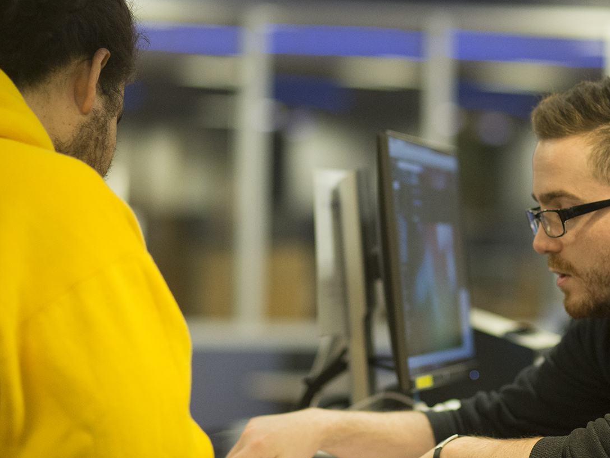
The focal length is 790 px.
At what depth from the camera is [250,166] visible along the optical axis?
512cm

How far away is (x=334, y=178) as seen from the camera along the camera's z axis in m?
1.72

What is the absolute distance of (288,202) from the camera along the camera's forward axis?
525 cm

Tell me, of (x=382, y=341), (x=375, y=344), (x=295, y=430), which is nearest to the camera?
(x=295, y=430)

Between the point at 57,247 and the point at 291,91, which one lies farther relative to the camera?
the point at 291,91

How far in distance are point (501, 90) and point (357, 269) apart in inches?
156

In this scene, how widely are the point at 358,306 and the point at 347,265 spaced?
0.29 ft

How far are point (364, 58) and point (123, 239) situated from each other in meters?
4.62

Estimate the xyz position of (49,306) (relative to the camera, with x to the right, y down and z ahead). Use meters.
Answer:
(-0.22, 0.07, 0.71)

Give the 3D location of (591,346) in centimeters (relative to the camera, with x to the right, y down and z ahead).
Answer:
(51, 21, 136)

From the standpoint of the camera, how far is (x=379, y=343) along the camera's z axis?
13.6 ft

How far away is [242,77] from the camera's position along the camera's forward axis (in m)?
5.14

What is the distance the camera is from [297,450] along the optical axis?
133cm

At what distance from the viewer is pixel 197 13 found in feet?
17.0

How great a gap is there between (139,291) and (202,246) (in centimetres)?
461

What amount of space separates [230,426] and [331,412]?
1.75 ft

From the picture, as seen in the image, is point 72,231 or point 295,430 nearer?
point 72,231

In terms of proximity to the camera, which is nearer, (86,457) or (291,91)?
(86,457)

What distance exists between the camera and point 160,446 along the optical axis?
0.74 metres

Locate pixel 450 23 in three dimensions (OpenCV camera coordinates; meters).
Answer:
(0.93, -1.31, 5.02)

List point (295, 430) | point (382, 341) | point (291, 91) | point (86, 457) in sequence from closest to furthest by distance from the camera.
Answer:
point (86, 457)
point (295, 430)
point (382, 341)
point (291, 91)

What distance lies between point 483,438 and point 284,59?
14.0 feet

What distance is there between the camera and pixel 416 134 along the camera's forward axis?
5.23m
